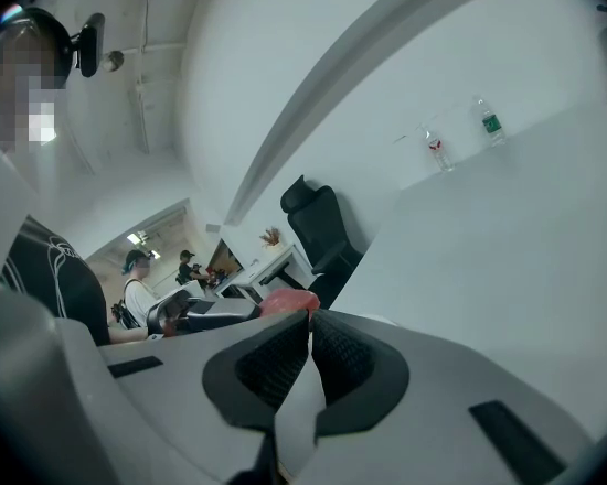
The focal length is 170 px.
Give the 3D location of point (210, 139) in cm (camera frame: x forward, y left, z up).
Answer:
(133.7, 91.9, 98.3)

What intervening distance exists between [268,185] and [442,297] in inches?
56.24

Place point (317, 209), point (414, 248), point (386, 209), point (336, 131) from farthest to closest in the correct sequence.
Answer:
point (317, 209)
point (386, 209)
point (336, 131)
point (414, 248)

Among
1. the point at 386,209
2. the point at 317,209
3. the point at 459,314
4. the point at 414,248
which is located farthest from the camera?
the point at 317,209

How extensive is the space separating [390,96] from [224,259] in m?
3.942

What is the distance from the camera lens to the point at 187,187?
2142mm

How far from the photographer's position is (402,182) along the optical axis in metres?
0.745

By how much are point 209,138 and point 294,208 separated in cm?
115.2

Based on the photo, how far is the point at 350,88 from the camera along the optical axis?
611 mm

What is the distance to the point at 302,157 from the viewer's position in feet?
3.350

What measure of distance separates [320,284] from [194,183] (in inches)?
92.75

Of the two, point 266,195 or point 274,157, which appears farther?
point 266,195

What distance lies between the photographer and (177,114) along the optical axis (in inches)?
59.38

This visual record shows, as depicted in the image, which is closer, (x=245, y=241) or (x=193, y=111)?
(x=193, y=111)

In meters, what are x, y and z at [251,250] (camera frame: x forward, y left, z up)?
(2.462, 0.788, -0.129)

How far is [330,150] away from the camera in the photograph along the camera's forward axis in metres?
0.883

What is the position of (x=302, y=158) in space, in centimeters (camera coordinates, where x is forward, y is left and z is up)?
(102.7, 0.8, 56.0)

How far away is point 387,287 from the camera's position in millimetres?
287

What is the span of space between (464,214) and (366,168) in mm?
647

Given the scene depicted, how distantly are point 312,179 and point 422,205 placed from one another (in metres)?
0.768

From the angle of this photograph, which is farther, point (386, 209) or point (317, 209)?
point (317, 209)

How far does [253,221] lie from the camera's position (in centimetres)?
191.1

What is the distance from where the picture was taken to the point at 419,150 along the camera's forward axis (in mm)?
604
